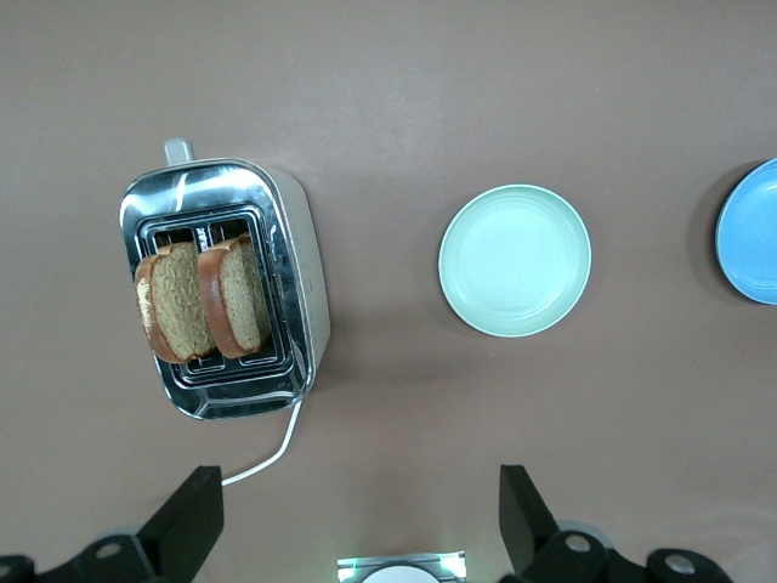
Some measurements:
1. To hide the toaster, which half of the photo should you cover, the right or left?
left
2. If you push the toaster toward the centre of the photo, on which side of it are you, right or left?
left
